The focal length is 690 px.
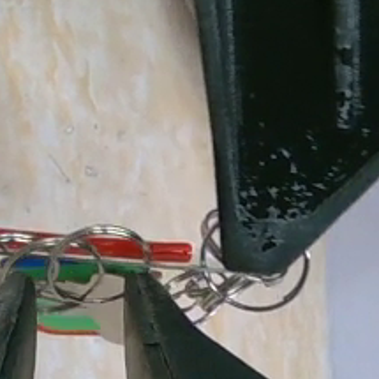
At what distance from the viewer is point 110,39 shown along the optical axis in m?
0.371

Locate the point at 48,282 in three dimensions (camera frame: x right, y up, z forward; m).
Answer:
(-0.031, -0.020, 0.147)

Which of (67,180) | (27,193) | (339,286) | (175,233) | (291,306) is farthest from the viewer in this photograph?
(339,286)

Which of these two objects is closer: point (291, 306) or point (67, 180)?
point (67, 180)

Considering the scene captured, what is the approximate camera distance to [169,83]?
1.409ft

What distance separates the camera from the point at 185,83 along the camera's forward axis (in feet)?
1.475

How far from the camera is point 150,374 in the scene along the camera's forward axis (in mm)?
102

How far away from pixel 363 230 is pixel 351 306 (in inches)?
2.85

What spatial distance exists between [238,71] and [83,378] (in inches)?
9.12

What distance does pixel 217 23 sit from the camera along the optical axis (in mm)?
121

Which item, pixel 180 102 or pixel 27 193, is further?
pixel 180 102

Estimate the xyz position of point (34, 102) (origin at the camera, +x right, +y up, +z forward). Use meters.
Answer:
(-0.071, 0.039, 0.309)

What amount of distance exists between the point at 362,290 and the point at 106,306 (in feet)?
1.800

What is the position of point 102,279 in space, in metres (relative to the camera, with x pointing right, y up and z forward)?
(-0.019, -0.020, 0.150)

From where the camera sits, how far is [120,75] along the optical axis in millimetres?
379

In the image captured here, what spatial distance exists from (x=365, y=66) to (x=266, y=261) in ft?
0.136

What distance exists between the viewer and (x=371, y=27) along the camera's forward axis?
0.119 m

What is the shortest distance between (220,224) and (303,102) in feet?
0.095

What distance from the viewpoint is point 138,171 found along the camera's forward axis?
0.385 m

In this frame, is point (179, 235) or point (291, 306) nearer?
point (179, 235)

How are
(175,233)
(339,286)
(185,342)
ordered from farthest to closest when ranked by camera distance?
(339,286) > (175,233) > (185,342)

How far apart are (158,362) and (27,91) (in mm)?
229

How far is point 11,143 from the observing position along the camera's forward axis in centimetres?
29.2
